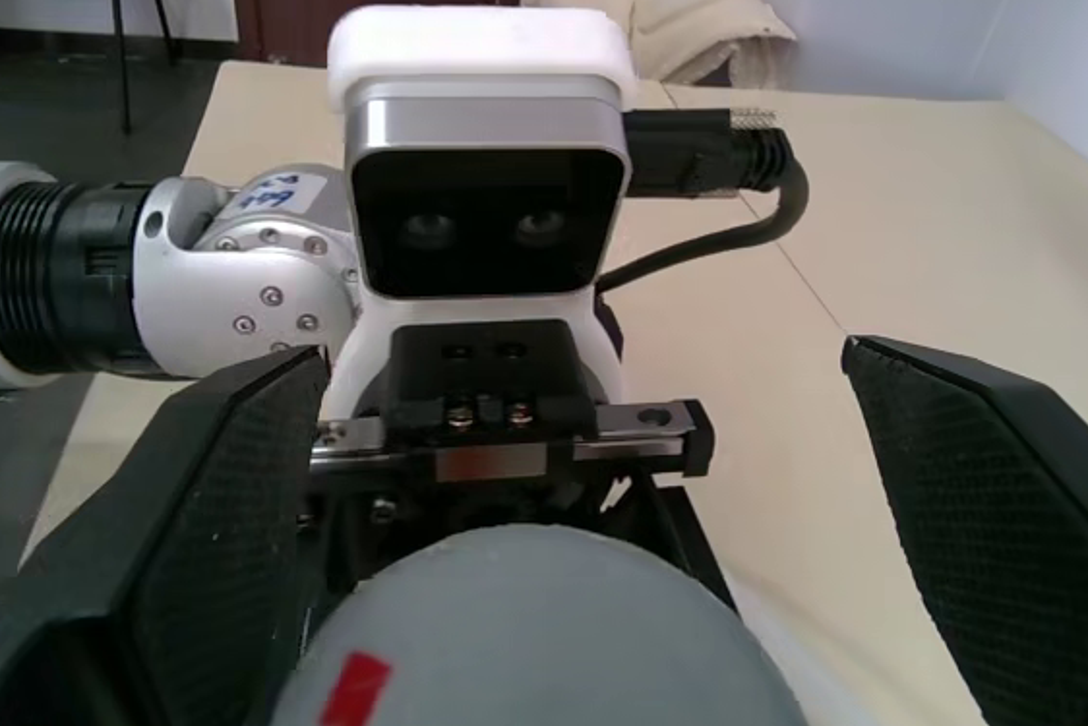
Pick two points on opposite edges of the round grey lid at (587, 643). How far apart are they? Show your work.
True size ≈ 4.3 cm
Opposite edges: (314, 643), (755, 643)
Apparent size = 755 - 314 = 441 px
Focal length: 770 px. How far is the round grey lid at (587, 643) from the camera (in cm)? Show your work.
Distance = focal length × true size / apparent size = 770 × 4.3 / 441 = 7.5 cm
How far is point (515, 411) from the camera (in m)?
0.129
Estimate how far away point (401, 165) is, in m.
0.107
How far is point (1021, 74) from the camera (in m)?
0.835
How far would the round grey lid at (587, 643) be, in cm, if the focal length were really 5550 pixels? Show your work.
Distance = focal length × true size / apparent size = 5550 × 4.3 / 441 = 54.1 cm
